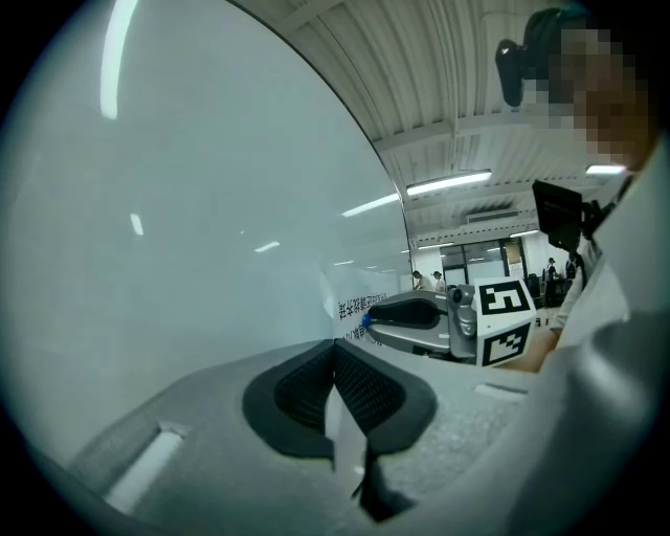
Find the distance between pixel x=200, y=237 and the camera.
6.2cm from the camera.
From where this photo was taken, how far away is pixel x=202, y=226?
6.3cm from the camera.
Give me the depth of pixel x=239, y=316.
The depth is 7.6cm.
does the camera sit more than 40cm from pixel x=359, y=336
No
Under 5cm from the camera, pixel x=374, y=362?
No
